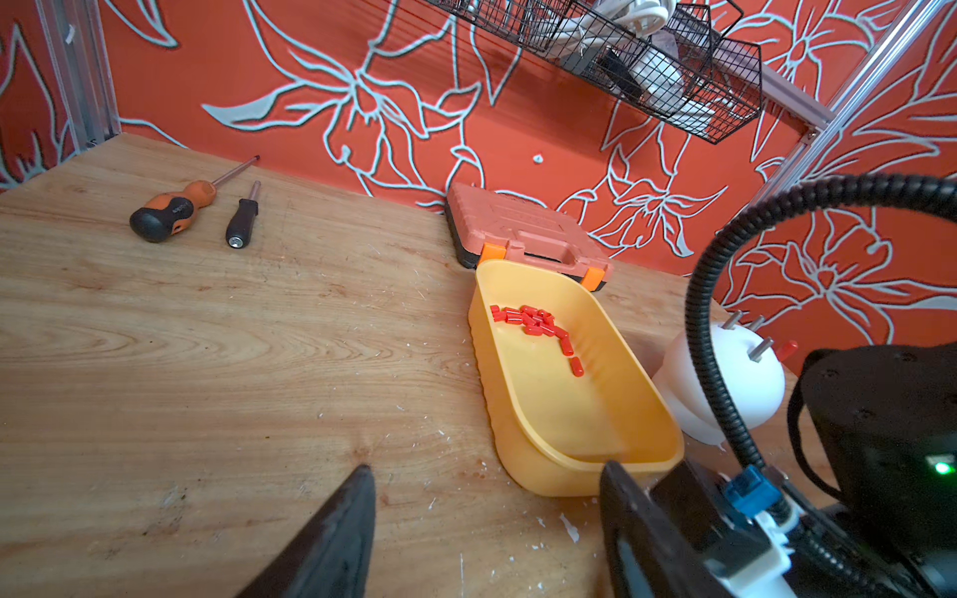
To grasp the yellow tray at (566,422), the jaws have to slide right.
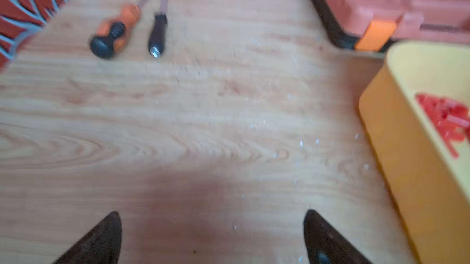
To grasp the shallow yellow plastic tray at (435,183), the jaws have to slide right.
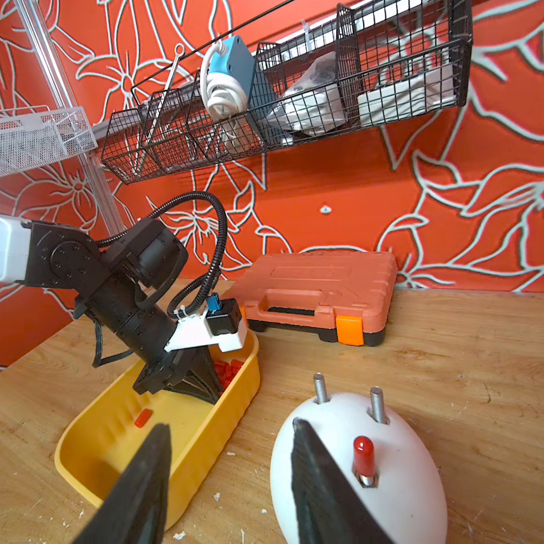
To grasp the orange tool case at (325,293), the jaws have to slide right.
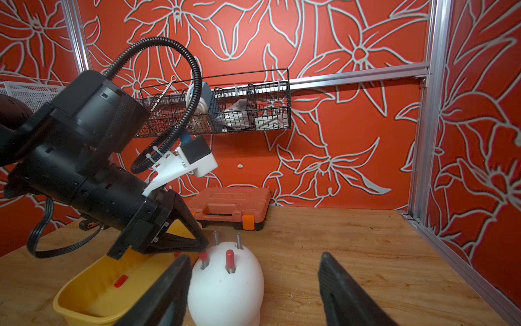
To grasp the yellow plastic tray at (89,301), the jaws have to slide left.
